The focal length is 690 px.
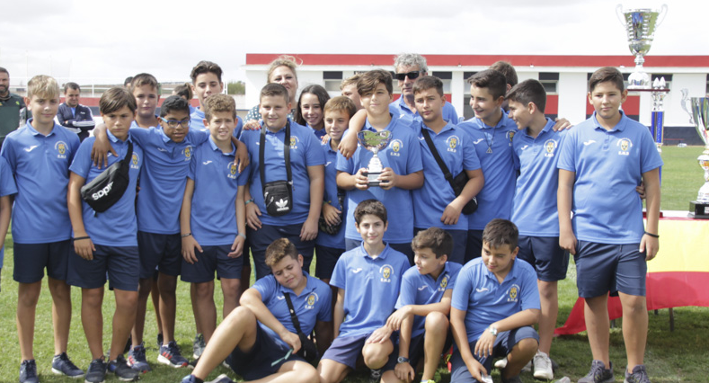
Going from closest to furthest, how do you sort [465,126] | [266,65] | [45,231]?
[45,231]
[465,126]
[266,65]

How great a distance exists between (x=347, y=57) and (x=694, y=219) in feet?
134

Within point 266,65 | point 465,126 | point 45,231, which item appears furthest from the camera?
point 266,65

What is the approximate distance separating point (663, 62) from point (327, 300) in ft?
157

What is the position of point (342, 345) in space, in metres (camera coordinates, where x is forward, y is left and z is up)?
(4.14, 0.07, -0.93)

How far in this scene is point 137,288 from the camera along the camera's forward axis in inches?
166

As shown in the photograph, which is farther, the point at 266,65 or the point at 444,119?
the point at 266,65

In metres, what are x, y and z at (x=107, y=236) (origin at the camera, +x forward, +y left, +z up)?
(4.10, 1.51, -0.28)

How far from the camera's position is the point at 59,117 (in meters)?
7.92

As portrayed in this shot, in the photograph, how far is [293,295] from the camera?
4237 millimetres

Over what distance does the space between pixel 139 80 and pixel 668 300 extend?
4015mm

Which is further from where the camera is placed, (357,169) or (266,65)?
(266,65)

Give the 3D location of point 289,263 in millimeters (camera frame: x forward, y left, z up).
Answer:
(4136, 393, -438)

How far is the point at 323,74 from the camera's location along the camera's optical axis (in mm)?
45829

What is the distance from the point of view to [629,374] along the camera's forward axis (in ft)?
13.8

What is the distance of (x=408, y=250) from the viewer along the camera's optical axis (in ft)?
15.1

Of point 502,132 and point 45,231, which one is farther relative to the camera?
point 502,132

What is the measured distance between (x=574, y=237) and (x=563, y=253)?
10.8 inches

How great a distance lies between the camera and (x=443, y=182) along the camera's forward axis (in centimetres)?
461

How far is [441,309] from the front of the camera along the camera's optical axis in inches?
162

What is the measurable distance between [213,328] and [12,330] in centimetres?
184

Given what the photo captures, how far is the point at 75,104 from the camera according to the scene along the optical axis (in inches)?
354

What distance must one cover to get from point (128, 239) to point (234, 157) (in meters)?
0.88
